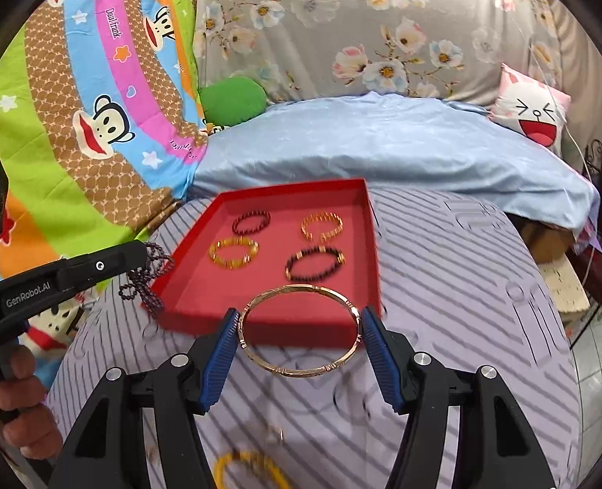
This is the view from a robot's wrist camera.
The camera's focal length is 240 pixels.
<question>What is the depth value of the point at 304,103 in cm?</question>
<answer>103</answer>
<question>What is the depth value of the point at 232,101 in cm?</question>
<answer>96</answer>
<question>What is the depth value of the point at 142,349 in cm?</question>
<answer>22</answer>
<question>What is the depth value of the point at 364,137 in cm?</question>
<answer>54</answer>
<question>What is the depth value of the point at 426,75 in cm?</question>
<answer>83</answer>
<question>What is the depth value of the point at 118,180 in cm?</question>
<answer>44</answer>
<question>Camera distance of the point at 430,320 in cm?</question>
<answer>20</answer>
